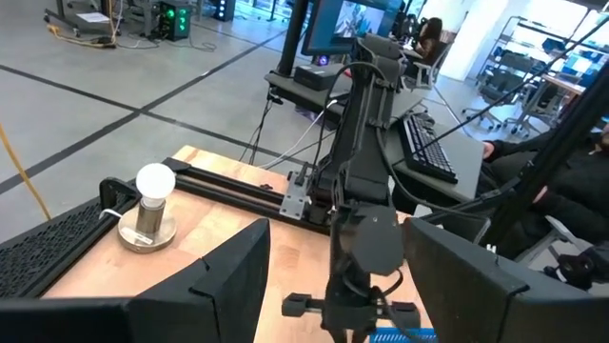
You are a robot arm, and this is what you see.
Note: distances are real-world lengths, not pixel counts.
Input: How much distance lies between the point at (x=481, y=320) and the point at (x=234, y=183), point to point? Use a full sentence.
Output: The direct distance between the point at (x=481, y=320) and the point at (x=234, y=183) works out to 27.6 inches.
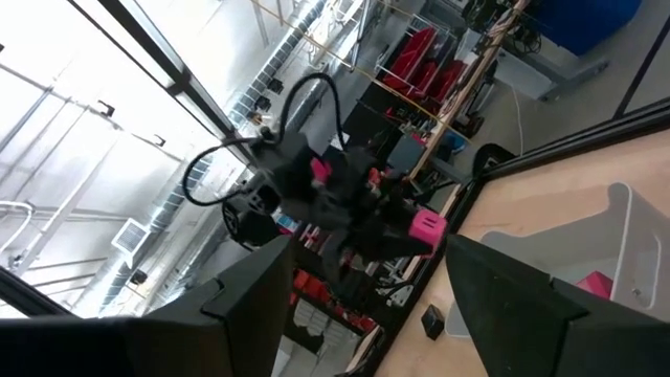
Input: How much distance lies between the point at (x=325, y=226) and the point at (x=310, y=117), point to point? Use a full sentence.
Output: The direct distance between the point at (x=325, y=226) and the point at (x=310, y=117) works out to 168.4 inches.
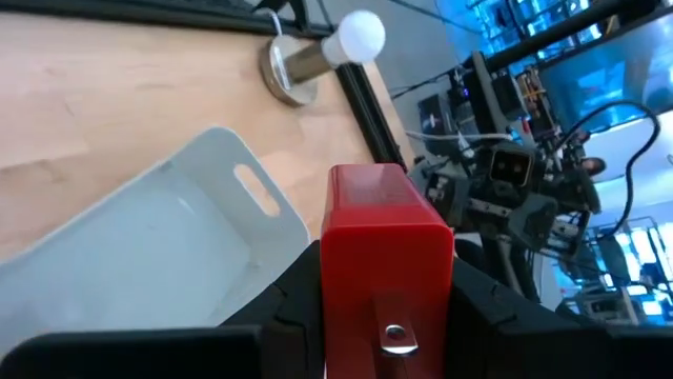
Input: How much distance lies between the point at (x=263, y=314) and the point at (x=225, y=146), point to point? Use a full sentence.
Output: The direct distance between the point at (x=263, y=314) and the point at (x=225, y=146) works out to 9.6 inches.
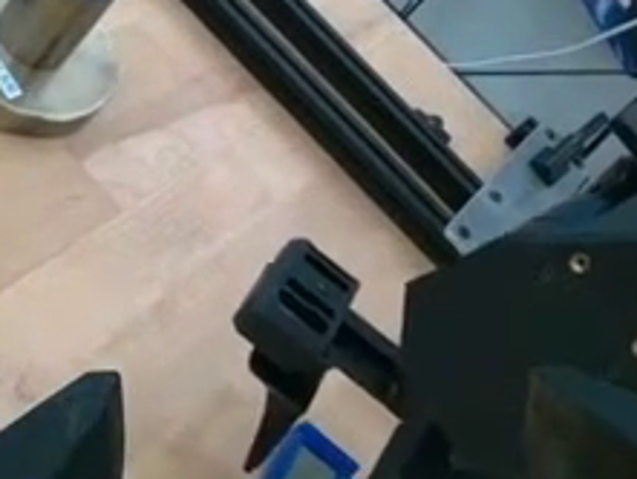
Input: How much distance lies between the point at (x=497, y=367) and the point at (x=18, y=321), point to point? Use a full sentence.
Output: The direct distance between the point at (x=497, y=367) and the point at (x=18, y=321) works out to 9.2 inches.
